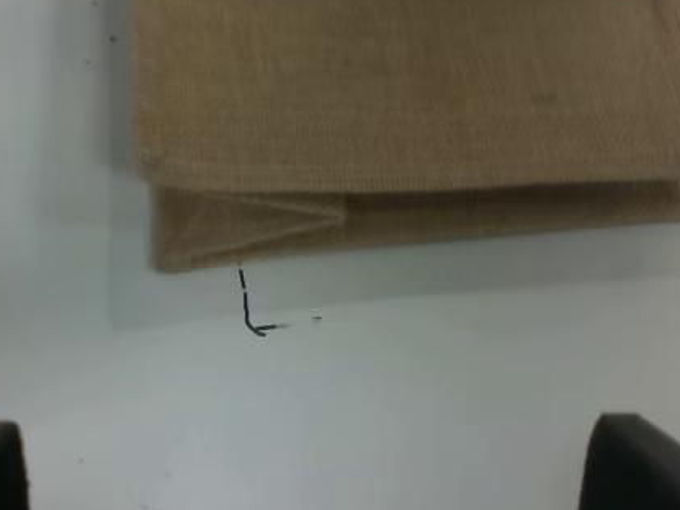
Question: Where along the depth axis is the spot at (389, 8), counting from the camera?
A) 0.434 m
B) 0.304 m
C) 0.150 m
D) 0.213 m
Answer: A

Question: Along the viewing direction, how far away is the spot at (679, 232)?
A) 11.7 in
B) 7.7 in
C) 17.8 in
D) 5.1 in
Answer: C

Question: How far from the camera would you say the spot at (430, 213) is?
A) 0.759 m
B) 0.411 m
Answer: B

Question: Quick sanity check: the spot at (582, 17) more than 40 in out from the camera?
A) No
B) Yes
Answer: A

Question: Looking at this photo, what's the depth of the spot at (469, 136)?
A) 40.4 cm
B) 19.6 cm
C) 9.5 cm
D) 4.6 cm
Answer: A

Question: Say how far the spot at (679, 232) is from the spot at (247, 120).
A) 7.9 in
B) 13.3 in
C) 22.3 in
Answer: A

